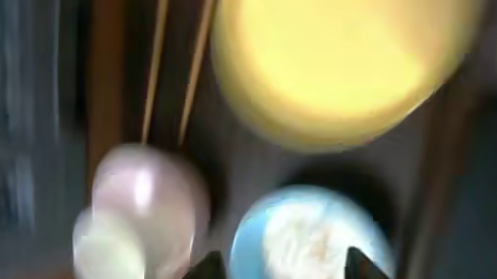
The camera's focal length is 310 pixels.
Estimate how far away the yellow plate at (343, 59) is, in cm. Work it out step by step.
Physical size ≈ 19.4 cm
Edge pixels: (216, 72), (452, 72)
Size in pixels = 452 − 216 = 236 px
Distance from the camera = focal length × physical size ÷ size in pixels = 310 × 19.4 ÷ 236 = 25.5 cm
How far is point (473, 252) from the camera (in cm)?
23.1
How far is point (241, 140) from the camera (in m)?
0.287
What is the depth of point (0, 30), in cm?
27.0
